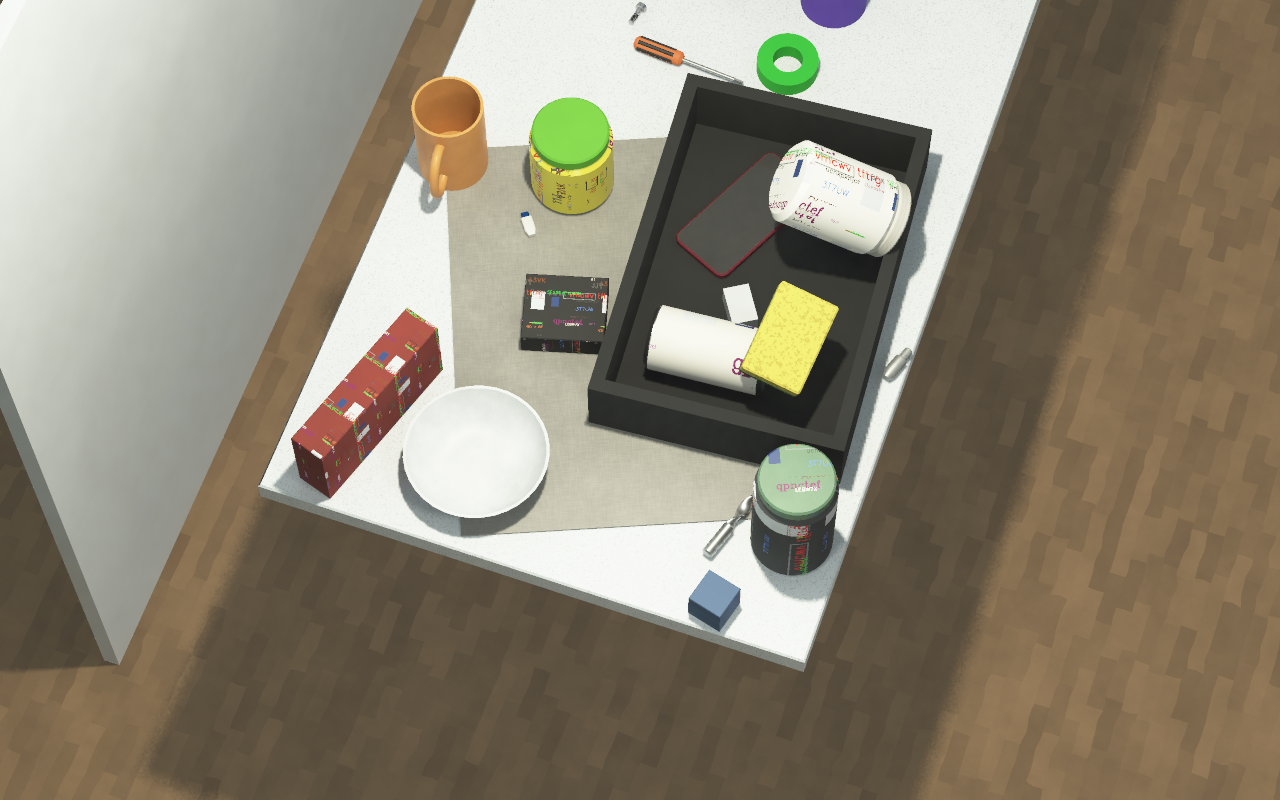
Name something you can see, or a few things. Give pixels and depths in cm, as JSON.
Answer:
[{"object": "screwdriver", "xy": [672, 55], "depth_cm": 338.2}]

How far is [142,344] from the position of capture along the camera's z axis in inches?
138.52

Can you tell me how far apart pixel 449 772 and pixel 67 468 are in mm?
632

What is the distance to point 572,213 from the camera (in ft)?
10.84

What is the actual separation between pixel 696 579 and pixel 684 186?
0.44 meters

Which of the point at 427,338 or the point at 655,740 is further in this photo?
the point at 655,740

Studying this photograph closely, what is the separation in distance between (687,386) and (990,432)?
2.687ft

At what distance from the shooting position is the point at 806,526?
3019 millimetres

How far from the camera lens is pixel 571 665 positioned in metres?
3.80

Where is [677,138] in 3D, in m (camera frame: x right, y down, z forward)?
(0.038, -0.268, 3.264)

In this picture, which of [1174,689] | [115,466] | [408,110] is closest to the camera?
[115,466]

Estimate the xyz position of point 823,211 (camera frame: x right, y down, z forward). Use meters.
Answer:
(0.181, -0.186, 3.151)

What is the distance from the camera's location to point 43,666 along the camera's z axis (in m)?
3.80

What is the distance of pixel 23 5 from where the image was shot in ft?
9.47

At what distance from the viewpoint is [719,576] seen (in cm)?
308.9

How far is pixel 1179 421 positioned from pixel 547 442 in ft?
3.59

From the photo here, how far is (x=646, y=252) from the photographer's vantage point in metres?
3.21
